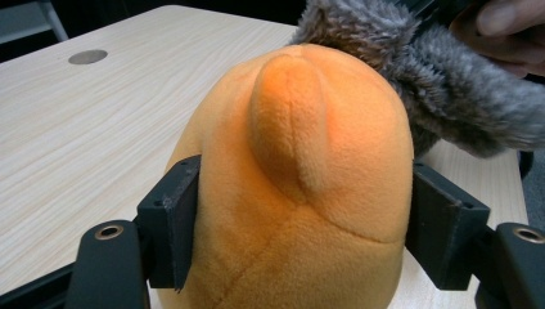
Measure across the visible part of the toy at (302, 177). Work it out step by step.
True span ≈ 6.0 cm
Edge pixels: (199, 177), (410, 177)
Span in pixels = 410 - 199 = 211 px
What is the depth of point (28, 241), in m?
0.184
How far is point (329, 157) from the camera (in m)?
0.069
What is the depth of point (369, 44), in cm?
12.3
